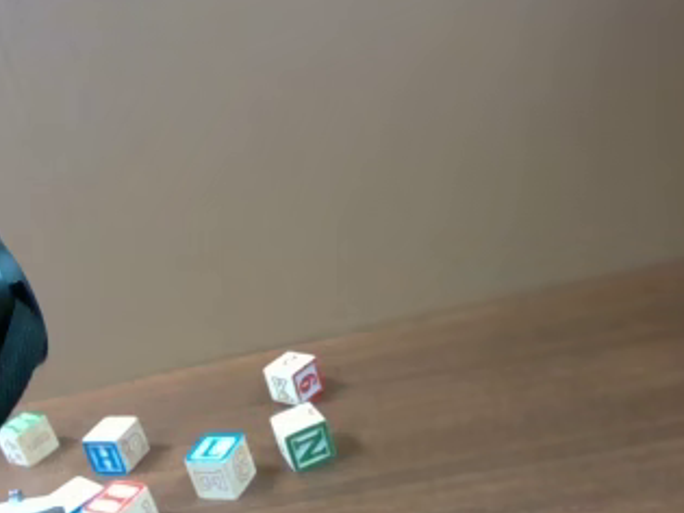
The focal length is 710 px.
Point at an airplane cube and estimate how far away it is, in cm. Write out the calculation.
Pixel: (220, 468)
Opposite edges: (210, 436), (231, 498)
Apparent size = √((231 − 210)² + (498 − 436)²) = 65 px
Physical size ≈ 4.1 cm
Distance = focal length × physical size ÷ apparent size = 710 × 4.1 ÷ 65 = 44.8 cm
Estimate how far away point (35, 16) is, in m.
0.532
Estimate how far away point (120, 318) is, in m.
0.637
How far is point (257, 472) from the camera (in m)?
0.466
